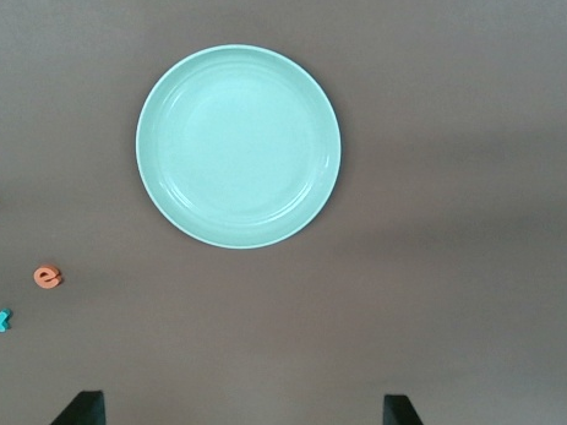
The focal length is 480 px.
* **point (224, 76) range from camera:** 46 centimetres
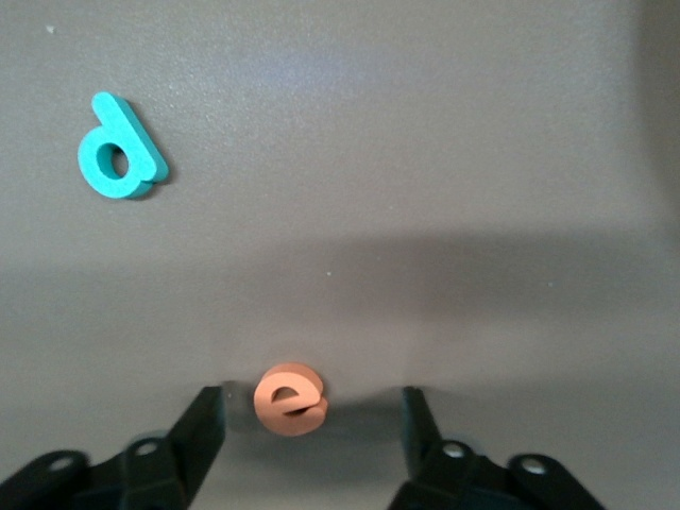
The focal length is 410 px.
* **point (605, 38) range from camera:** 13 centimetres
